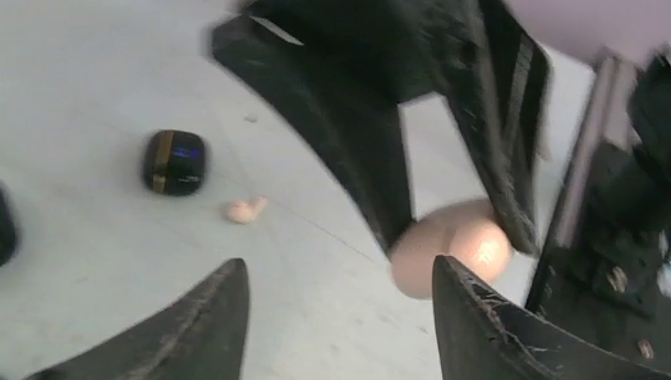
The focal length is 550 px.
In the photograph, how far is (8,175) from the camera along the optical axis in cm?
35.6

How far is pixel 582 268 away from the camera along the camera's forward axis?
40.9 cm

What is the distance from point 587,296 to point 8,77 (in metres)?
0.46

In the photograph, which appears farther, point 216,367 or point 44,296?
point 44,296

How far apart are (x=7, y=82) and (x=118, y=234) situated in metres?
0.17

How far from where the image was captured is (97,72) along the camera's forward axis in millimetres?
445

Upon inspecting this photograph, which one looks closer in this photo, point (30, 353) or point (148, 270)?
point (30, 353)

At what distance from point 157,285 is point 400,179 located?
0.18 meters

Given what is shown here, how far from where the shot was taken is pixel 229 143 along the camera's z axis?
0.42m

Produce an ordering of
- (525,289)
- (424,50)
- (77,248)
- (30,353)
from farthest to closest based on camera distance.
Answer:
(525,289) > (77,248) > (30,353) > (424,50)

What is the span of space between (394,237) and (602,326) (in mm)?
247

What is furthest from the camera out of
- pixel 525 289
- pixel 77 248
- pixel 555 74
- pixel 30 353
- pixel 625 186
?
pixel 555 74

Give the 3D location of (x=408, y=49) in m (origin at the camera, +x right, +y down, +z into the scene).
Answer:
(0.028, -0.053, 0.209)

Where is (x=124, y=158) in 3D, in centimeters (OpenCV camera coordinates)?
(-14.8, -2.2, 39.0)

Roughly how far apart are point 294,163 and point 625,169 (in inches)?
10.33

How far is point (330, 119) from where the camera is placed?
8.03 inches

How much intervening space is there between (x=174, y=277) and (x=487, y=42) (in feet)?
0.77

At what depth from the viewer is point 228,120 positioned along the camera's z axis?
442 mm

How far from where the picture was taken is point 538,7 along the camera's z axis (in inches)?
27.57

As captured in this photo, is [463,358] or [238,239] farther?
[238,239]

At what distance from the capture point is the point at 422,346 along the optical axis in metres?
0.34

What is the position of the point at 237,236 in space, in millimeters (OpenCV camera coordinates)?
(-65, 31, 367)

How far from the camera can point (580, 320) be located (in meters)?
0.38
